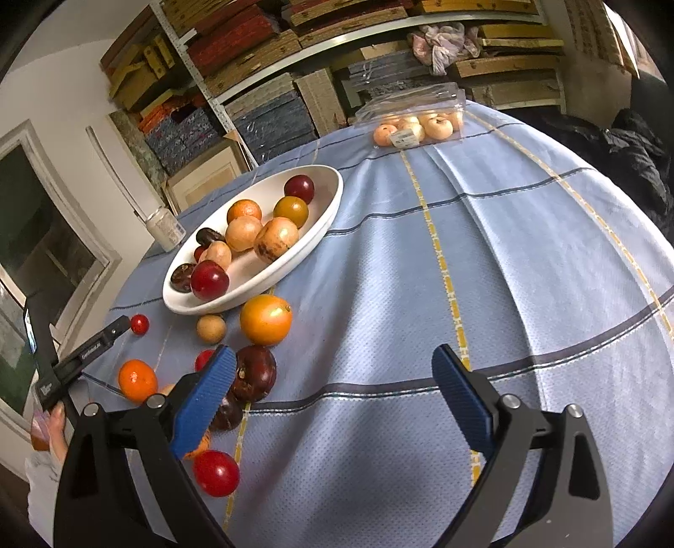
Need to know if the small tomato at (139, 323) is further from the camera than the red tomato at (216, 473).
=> yes
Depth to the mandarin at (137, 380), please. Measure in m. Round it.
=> Roughly 0.19 m.
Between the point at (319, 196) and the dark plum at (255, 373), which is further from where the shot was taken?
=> The point at (319, 196), by depth.
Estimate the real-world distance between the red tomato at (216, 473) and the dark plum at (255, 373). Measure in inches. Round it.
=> Around 3 in, point to point.
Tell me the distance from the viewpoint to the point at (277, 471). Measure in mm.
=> Roughly 115 mm.
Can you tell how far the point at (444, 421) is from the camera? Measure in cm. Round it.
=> Depth: 11 cm.
